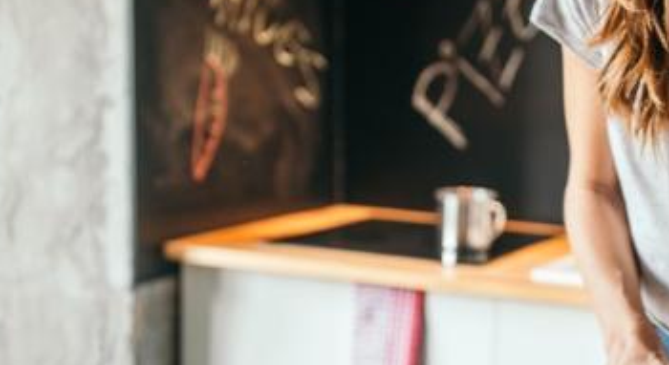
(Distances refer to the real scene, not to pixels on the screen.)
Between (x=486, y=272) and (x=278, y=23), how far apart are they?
77 centimetres

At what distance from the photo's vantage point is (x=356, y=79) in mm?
2995

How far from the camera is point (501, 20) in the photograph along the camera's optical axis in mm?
2797

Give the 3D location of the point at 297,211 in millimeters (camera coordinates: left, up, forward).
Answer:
(77, -60, 2903)

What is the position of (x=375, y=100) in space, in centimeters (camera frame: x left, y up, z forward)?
(-9, 18, 298)

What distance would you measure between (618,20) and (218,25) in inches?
52.0

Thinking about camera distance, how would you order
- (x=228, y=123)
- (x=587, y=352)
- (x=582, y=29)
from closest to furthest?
(x=582, y=29) → (x=587, y=352) → (x=228, y=123)

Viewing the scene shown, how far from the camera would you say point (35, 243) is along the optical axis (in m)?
2.52

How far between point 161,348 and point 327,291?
1.13ft

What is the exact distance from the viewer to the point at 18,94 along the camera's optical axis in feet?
8.18

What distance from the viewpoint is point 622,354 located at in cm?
131

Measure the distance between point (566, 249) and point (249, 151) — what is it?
0.65m

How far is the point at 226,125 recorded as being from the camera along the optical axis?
104 inches

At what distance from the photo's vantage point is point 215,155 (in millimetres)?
2617

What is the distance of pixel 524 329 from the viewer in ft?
7.31

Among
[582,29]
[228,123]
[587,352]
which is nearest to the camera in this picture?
[582,29]

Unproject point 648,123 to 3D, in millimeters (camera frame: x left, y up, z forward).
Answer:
(-318, 61, 1373)

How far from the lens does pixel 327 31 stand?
117 inches

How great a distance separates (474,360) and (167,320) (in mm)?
598

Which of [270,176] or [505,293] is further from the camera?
[270,176]

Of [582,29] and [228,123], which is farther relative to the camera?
[228,123]

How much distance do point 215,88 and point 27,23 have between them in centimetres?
35
